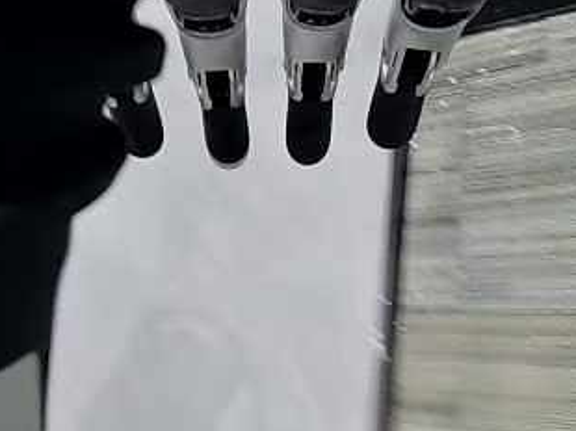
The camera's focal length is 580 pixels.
Input: How much distance separates the camera from the surface at (x=487, y=192)?
Output: about 654mm
Input: How much distance separates the camera from the surface at (x=480, y=188)?
Output: about 658mm
Input: How much distance separates the camera from the surface at (x=407, y=355)?
Output: about 633mm
Input: How much distance separates the camera from the surface at (x=199, y=52)?
Output: about 145mm
Input: How much distance separates the camera from the surface at (x=571, y=333)?
Output: about 582mm
